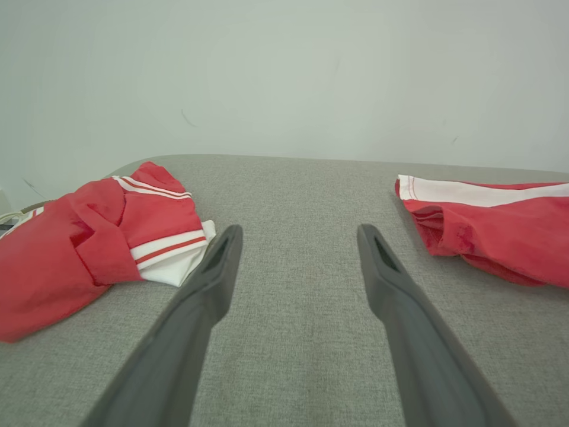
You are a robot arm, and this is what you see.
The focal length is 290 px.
sensor-to-point [498, 280] distance: 21.5cm
distant one of point [419, 333], point [542, 95]: Point [542, 95]
point [271, 57] depth (from camera): 53.2cm
camera range to point [0, 79]: 58.6cm
